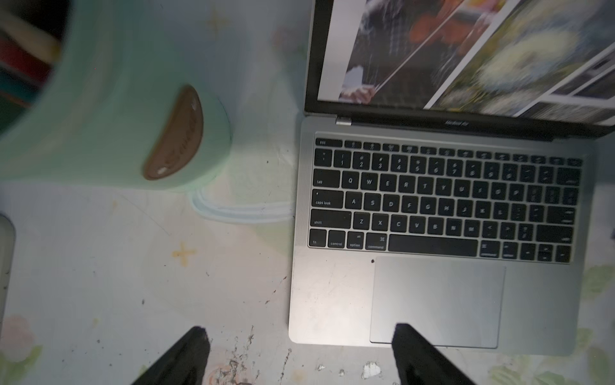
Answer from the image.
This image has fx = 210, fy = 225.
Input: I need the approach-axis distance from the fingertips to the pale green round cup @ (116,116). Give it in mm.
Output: 27
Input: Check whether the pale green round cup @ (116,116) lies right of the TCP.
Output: No
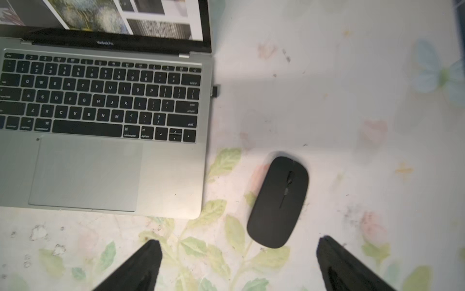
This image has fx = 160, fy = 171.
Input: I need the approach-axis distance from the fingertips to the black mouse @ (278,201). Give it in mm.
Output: 100
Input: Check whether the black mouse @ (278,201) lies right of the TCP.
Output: Yes
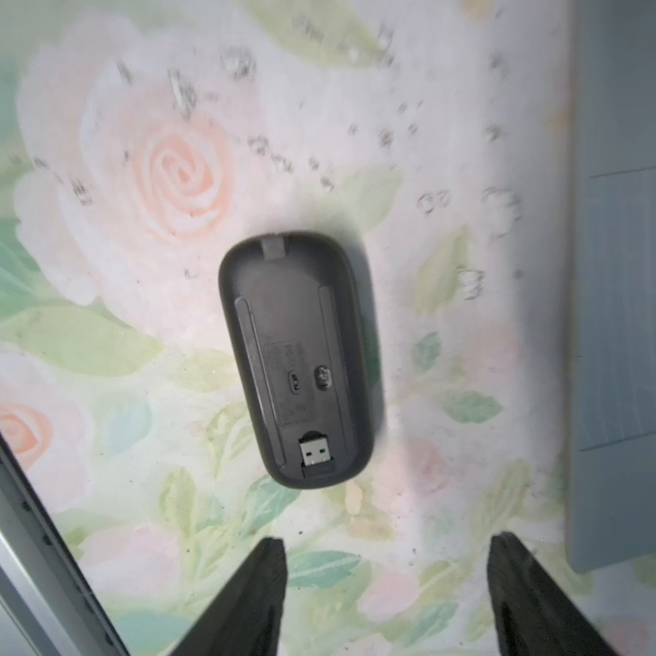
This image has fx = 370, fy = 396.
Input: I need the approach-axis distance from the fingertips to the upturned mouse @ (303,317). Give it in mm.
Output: 73
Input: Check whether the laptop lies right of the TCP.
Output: Yes
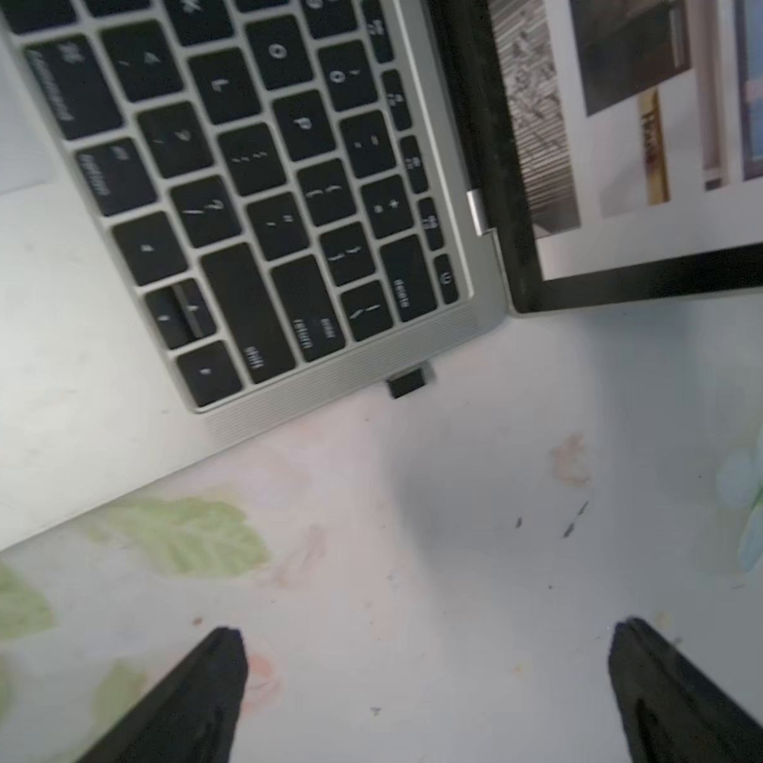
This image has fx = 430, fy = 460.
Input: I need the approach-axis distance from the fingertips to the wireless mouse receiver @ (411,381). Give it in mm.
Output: 94
